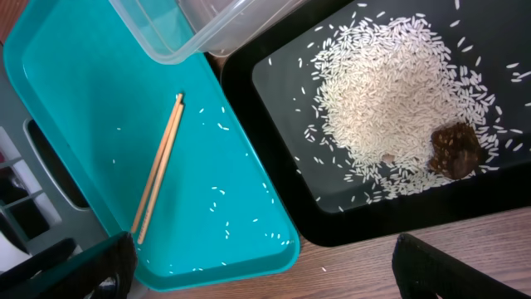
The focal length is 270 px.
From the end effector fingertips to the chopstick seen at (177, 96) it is 23.5 cm.
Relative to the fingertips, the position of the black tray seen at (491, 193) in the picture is higher.
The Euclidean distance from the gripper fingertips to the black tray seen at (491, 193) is 20.9 cm.
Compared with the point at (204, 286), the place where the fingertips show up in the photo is higher.
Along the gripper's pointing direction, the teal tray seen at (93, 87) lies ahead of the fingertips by 26.7 cm.
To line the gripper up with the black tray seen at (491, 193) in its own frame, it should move 17.6 cm to the right and 4.7 cm down.
